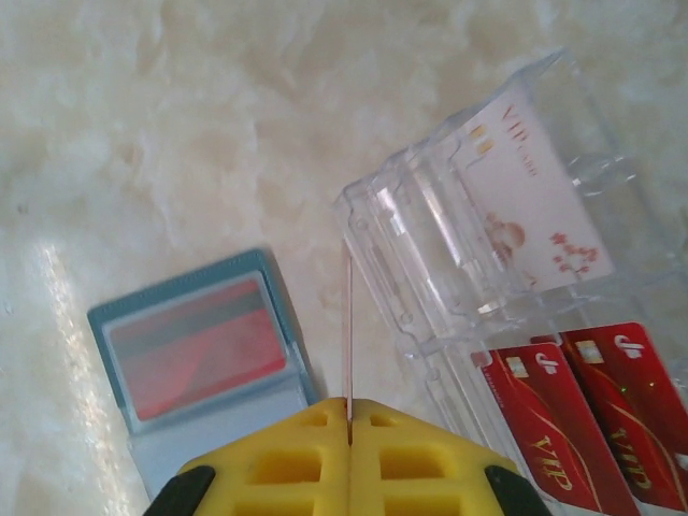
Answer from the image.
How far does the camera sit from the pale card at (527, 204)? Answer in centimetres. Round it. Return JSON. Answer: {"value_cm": 18}
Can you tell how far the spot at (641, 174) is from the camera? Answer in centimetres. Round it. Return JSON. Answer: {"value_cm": 27}
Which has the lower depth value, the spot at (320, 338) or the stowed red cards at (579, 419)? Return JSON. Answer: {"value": "stowed red cards at (579, 419)"}
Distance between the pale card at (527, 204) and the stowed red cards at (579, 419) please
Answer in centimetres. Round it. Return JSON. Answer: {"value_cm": 10}
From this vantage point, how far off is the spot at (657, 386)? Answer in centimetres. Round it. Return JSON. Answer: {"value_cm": 17}
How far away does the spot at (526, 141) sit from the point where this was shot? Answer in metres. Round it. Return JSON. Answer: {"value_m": 0.17}
